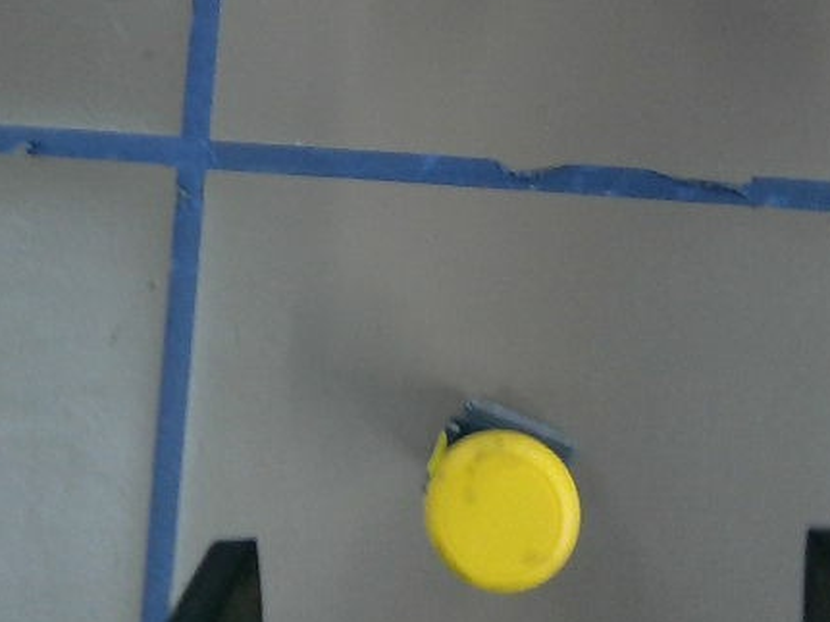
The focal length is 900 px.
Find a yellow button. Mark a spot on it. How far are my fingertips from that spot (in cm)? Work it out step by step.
Where the fingertips would meet: pixel (526, 553), depth ~ 16.0 cm
Yellow button: pixel (501, 492), depth ~ 22.0 cm
Forward = object depth - fingertip depth = 22.0 - 16.0 = 6.0 cm
Right of the fingertips ~ -0.2 cm
Down from the fingertips ~ 0.6 cm
Total distance = sqrt(forward**2 + right**2 + down**2) = sqrt(6.0**2 + (-0.2)**2 + 0.6**2) = 6.0 cm
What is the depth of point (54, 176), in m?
0.31
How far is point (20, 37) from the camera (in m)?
0.31
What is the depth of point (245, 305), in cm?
30.2
